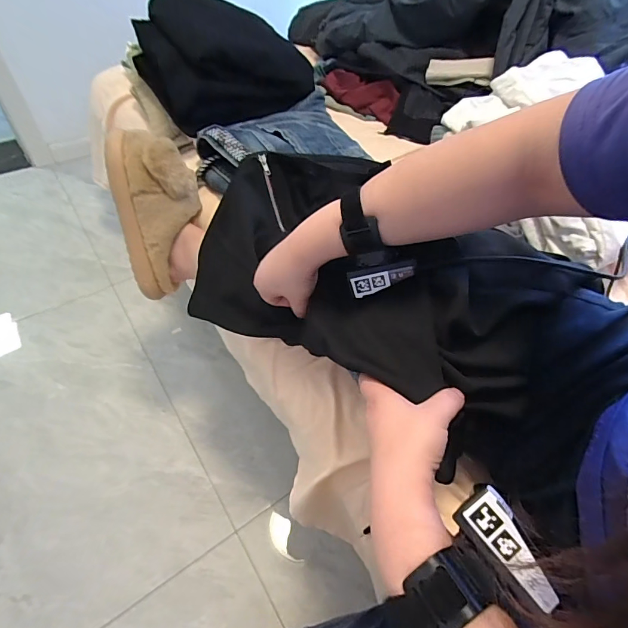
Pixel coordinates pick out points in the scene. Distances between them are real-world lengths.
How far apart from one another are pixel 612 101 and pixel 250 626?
0.89m

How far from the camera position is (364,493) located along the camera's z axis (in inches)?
19.09

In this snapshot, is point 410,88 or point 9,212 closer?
point 410,88

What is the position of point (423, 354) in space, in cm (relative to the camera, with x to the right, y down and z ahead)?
(10.1, 3.7, 35.5)

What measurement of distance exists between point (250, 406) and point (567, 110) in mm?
886

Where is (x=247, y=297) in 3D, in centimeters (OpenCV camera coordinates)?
(-9.1, -2.2, 52.9)

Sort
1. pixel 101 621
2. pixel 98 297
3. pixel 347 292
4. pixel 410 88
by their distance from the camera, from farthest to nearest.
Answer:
1. pixel 98 297
2. pixel 410 88
3. pixel 101 621
4. pixel 347 292

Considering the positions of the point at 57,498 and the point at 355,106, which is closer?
the point at 57,498

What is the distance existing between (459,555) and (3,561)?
0.92m

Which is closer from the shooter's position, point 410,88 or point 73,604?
point 73,604

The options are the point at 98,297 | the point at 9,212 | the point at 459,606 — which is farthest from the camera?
the point at 9,212

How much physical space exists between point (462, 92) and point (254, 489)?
1041 mm

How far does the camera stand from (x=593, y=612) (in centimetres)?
18.8

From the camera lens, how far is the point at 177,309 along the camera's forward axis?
1.13 meters

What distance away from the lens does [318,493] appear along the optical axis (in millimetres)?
542

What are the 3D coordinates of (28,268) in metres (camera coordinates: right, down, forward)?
(-0.930, -0.149, 1.250)

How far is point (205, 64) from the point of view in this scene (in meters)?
0.73

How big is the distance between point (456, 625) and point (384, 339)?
0.710ft

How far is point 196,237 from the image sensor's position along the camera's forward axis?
62.6 centimetres

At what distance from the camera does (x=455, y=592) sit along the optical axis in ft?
0.74

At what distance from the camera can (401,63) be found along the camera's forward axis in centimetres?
96.5

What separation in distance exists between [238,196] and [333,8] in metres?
0.92

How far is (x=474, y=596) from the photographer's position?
226 millimetres
